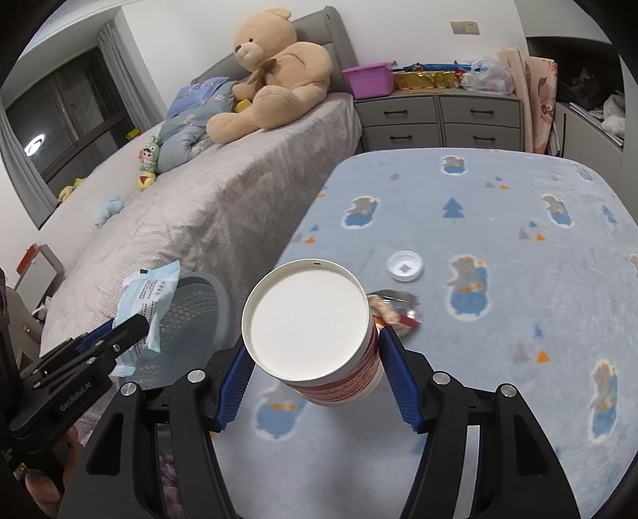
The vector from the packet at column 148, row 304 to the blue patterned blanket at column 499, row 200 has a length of 46.2 cm.
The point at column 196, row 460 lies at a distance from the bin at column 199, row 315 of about 45.1 cm.
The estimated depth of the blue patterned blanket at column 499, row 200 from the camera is 30.2 cm.
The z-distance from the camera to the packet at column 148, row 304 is 15.4 cm.
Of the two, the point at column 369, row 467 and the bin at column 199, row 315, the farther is the bin at column 199, row 315.
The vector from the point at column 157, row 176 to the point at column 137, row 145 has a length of 39.9 cm.
